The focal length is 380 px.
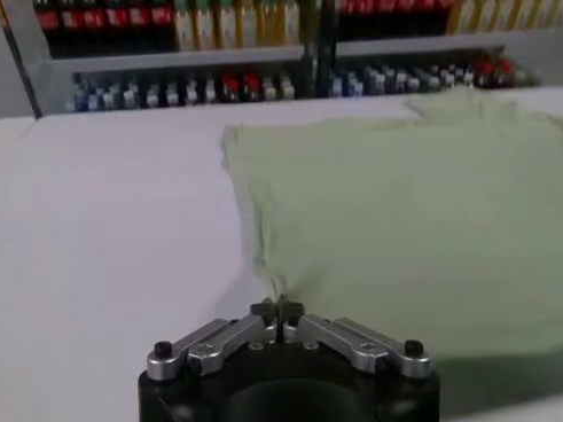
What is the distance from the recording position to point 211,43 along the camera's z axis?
1289mm

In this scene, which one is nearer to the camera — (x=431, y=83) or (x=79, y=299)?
(x=79, y=299)

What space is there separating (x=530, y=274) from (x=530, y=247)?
1.67 inches

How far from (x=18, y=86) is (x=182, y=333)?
2.093 metres

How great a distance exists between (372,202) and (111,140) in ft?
1.323

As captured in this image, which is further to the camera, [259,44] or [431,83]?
[431,83]

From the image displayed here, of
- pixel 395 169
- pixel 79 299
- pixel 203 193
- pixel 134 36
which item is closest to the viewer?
pixel 79 299

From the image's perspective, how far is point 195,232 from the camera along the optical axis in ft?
1.333

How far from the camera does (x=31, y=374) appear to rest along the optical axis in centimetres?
26.8

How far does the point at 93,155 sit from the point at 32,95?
899 mm

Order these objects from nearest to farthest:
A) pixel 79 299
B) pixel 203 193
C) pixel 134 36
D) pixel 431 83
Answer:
pixel 79 299
pixel 203 193
pixel 134 36
pixel 431 83

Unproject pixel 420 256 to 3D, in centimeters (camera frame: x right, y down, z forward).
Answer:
(13.4, 4.4, 38.0)

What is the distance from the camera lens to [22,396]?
25.5cm

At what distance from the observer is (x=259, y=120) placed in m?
0.636

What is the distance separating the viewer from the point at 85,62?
1228 mm

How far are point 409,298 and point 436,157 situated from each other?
0.280 metres

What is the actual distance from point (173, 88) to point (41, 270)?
47.88 inches

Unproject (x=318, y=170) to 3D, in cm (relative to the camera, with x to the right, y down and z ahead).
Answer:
(4.8, -5.4, 51.5)

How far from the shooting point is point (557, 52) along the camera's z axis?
1.561 meters

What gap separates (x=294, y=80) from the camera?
58.74 inches

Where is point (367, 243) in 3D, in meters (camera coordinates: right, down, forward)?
(0.087, 0.034, 0.394)

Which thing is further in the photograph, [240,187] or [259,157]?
[259,157]

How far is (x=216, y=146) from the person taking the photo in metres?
0.563
